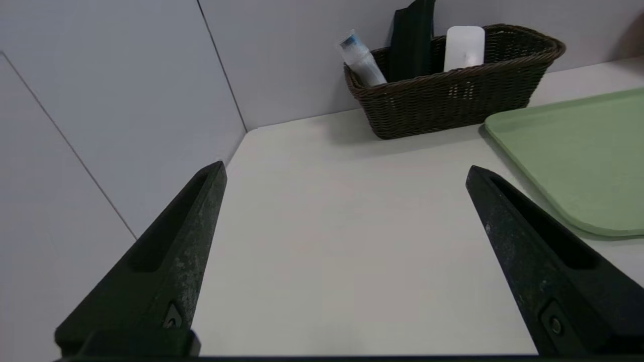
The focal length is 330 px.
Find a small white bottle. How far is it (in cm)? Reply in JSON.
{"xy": [356, 54], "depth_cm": 50.3}
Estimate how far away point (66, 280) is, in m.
0.261
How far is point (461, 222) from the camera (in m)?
0.338
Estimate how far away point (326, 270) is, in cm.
32.5
